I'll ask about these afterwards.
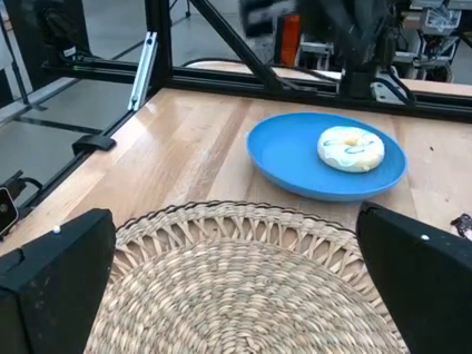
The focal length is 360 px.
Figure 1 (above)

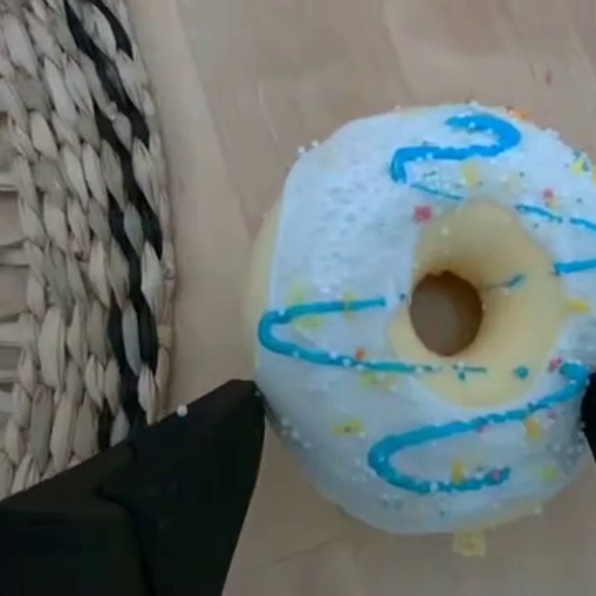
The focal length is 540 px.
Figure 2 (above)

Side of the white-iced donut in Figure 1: right.
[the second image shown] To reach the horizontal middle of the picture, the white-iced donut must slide left.
